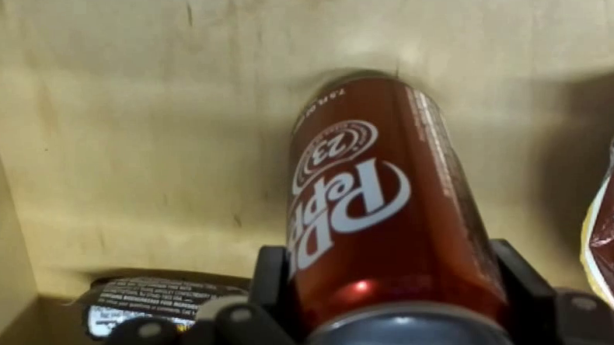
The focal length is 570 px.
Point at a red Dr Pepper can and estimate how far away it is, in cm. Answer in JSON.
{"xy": [395, 276], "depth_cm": 12.5}
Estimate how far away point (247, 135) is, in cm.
22.1
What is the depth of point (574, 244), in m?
0.229
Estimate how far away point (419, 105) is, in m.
0.183
